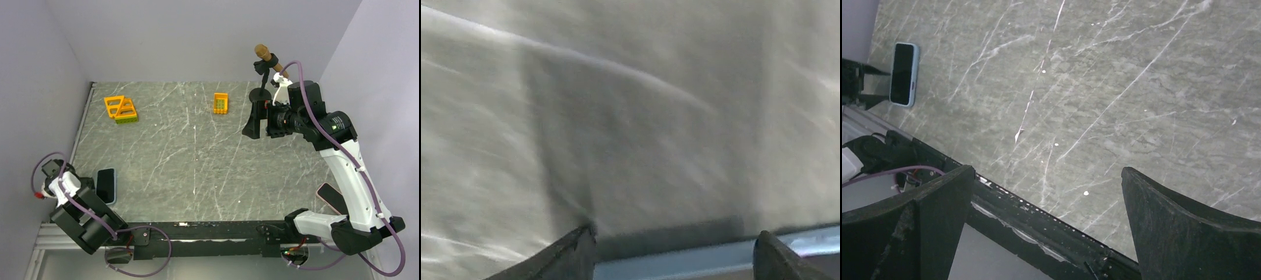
Q: In this wrist-cam shot, is the light blue case @ (825,243) on the left or the right side of the fingers?
1. right
2. left
A: 1. right
